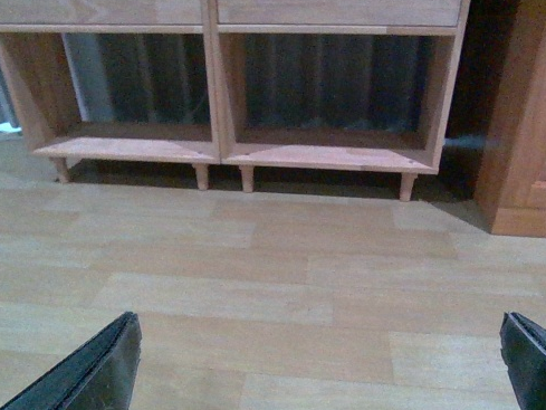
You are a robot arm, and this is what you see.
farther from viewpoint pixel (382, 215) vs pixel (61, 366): Pixel (382, 215).
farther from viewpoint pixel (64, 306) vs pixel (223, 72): Pixel (223, 72).
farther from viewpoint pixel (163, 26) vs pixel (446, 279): Pixel (163, 26).
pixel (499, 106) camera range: 105.5 centimetres.
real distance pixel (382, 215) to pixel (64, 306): 76.1 centimetres.
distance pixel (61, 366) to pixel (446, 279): 93.8 centimetres.
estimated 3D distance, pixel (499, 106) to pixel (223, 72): 67.6 centimetres.
